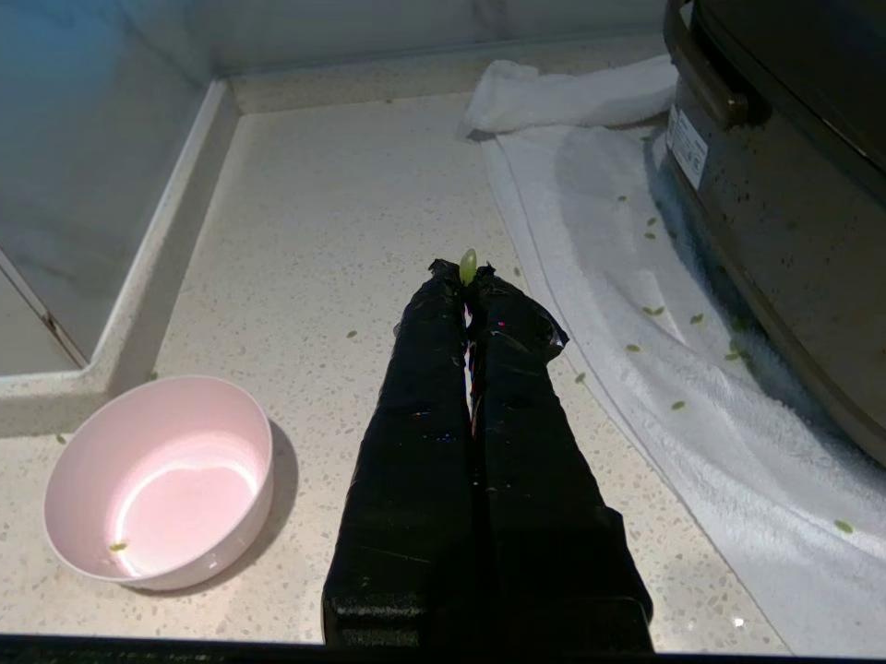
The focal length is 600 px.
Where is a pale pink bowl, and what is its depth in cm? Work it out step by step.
Pixel: (157, 496)
Edges: (158, 381), (158, 589)
Apparent size = 589 - 381 = 208 px
Physical size ~ 11.7 cm
Distance from the camera = focal length * physical size / apparent size = 600 * 11.7 / 208 = 33.8 cm
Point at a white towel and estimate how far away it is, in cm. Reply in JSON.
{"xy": [875, 591], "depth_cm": 27.2}
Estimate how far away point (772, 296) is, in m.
0.317
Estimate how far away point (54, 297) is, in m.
0.340
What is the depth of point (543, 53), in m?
0.595
